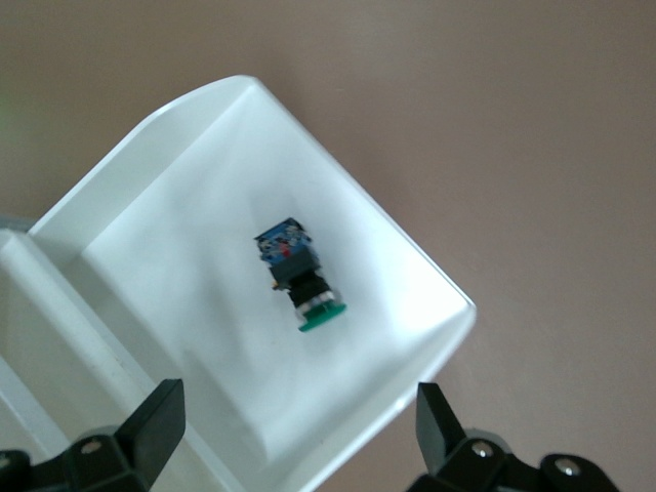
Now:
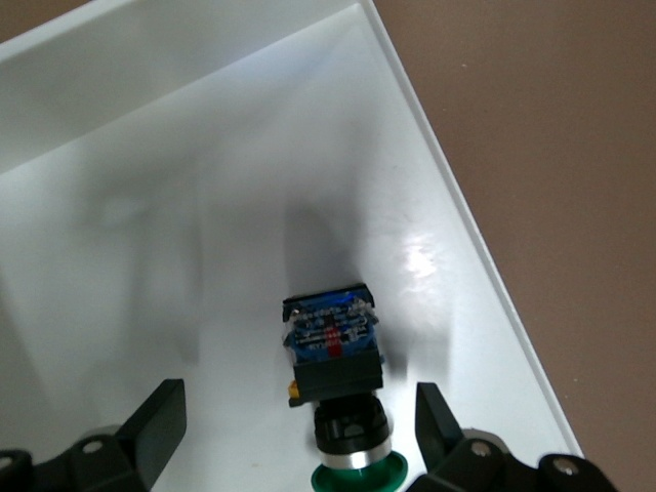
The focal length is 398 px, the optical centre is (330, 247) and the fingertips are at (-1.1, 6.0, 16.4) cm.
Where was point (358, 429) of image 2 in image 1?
[309, 288]
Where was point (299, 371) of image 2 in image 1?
[272, 269]
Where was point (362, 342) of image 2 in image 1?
[299, 245]
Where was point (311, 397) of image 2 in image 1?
[282, 280]
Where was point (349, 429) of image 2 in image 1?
[305, 289]
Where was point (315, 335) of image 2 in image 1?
[274, 249]
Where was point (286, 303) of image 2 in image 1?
[256, 240]
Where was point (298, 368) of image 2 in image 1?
[271, 268]
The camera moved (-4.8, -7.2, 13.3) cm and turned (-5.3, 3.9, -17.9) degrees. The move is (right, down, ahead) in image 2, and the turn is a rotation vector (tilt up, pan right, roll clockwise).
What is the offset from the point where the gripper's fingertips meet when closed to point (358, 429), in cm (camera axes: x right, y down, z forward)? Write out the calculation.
Match in image 1: (309, 288)
Lens distortion: small
Corrected for the turn = (309, 288) rotated by (5.3, -3.9, 17.9) degrees = (276, 239)
Disparity in y = 239 − 429 = -190 px
Pixels from centre = 239 − 247 = -8 px
Depth = (focal length × move down − pixels from centre × move ahead) / disparity = (398 × (-7.2) − (-8) × 13.3) / (-190) = (-2865.6 − (-106.4)) / (-190) = -2759.2 / (-190) = 14.5 cm
Right of the camera = (x − centre x) × depth / focal length = (358 − 330) × 14.5 / 398 = 1.0 cm
Down from the camera = (y − centre y) × depth / focal length = (429 − 247) × 14.5 / 398 = 6.6 cm
Offset = (right, down, depth) − fingertips = (1.0, 6.6, 14.5) − (-1.1, 6.0, 16.4) = (2.1, 0.6, -1.9) cm
Between the fingers? maybe
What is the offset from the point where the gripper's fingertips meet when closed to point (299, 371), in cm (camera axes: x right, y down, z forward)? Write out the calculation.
Match in image 1: (272, 269)
Lens distortion: small
Corrected for the turn = (272, 269) rotated by (5.3, -3.9, 17.9) degrees = (246, 209)
Disparity in y = 209 − 371 = -162 px
Pixels from centre = 209 − 247 = -38 px
Depth = (focal length × move down − pixels from centre × move ahead) / disparity = (398 × (-7.2) − (-38) × 13.3) / (-162) = (-2865.6 − (-505.4)) / (-162) = -2360.2 / (-162) = 14.6 cm
Right of the camera = (x − centre x) × depth / focal length = (299 − 330) × 14.6 / 398 = -1.1 cm
Down from the camera = (y − centre y) × depth / focal length = (371 − 247) × 14.6 / 398 = 4.5 cm
Offset = (right, down, depth) − fingertips = (-1.1, 4.5, 14.6) − (-1.1, 6.0, 16.4) = (0.0, -1.5, -1.8) cm
Between the fingers? maybe
